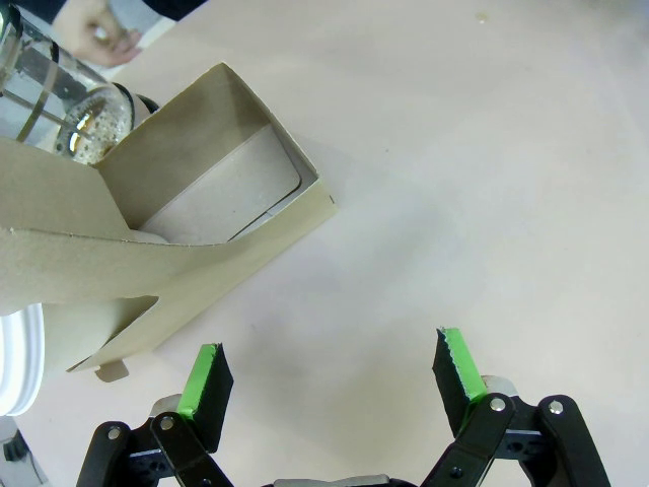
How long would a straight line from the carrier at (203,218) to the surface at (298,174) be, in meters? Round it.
Between the carrier at (203,218) and the surface at (298,174), the distance is 0.08 m.

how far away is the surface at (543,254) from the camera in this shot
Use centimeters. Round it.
The surface at (543,254) sits 22 cm from the camera.

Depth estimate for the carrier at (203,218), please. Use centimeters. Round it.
The carrier at (203,218) sits 26 cm from the camera.

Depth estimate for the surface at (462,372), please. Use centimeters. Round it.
Seen from the camera, the surface at (462,372) lies at a depth of 11 cm.

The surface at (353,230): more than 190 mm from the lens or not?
yep

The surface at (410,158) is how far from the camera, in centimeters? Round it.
The estimated depth of the surface at (410,158) from the camera is 24 cm.

